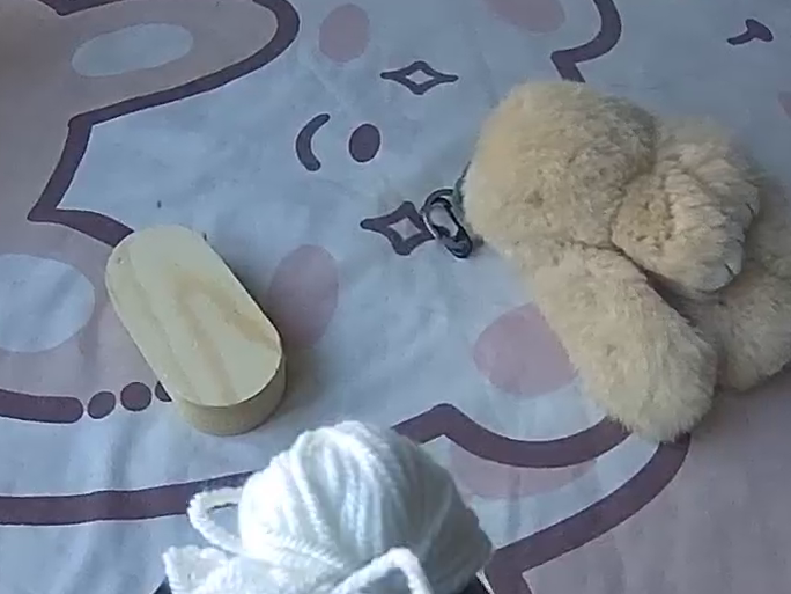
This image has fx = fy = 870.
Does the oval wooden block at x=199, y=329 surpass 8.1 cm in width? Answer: no
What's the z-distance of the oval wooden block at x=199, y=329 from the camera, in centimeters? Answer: 32.0 cm
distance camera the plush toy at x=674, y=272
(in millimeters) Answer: 293 mm
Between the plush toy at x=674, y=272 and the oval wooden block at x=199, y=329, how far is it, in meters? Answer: 0.176 m
